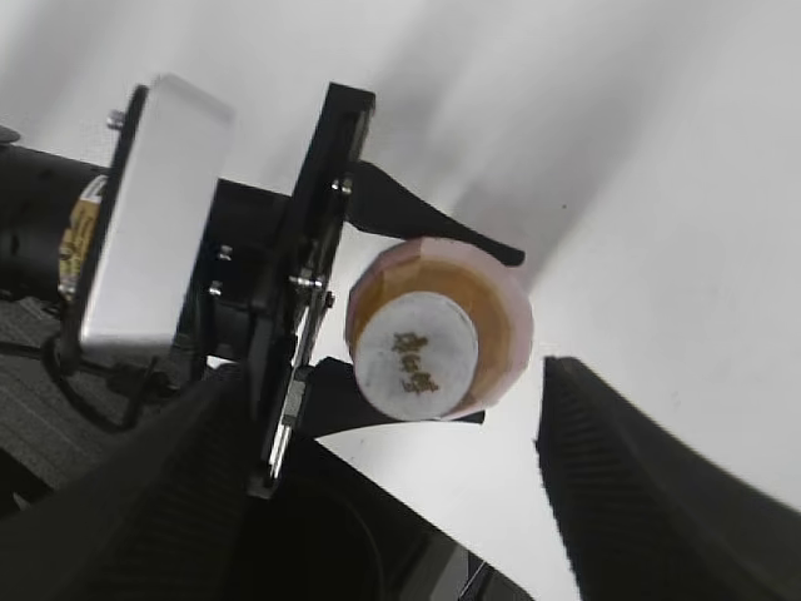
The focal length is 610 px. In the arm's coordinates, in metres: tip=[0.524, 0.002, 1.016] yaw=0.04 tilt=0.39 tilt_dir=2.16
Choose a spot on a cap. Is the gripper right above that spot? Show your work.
Cap: at (416, 351)
Where the gripper would land: (415, 379)
Error right in the picture ≈ -0.001 m
Error up in the picture ≈ 0.007 m
Picture right, in the arm's axes = (cos(yaw), sin(yaw)) = (cos(0.04), sin(0.04)) = (0.999, 0.040)
Picture up, in the arm's axes = (-sin(yaw), cos(yaw)) = (-0.040, 0.999)
Move = error right * picture right + error up * picture up = -0.001 * (0.999, 0.040) + 0.007 * (-0.040, 0.999) = (-0.001, 0.007) m
New position = tip + move = (0.524, 0.002) + (-0.001, 0.007) = (0.523, 0.009) m
Distance to move = sqrt((-0.001)^2 + 0.007^2) = 0.007 m
Lined up (within 0.02 m)? 0.007 < 0.02, so yes
